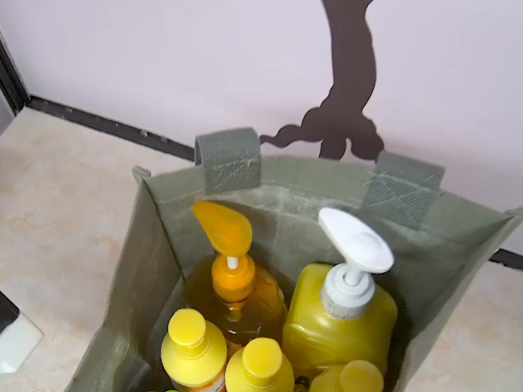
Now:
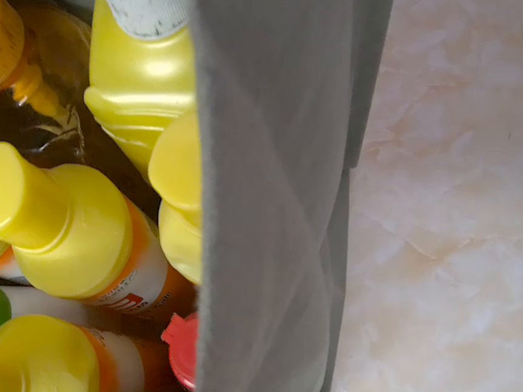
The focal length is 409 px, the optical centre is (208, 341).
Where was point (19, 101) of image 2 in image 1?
[231, 307]
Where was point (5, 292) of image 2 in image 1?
out of view
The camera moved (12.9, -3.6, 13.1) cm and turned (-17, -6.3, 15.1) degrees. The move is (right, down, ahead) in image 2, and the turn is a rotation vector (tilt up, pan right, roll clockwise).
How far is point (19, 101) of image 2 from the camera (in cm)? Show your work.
Same point in image 1: (231, 307)
Lens distortion: small, but non-square pixels can throw off triangulation
Depth ≈ 18.9 cm
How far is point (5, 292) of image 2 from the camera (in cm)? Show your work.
Same point in image 1: out of view, so can't triangulate
Depth ≈ 20.4 cm
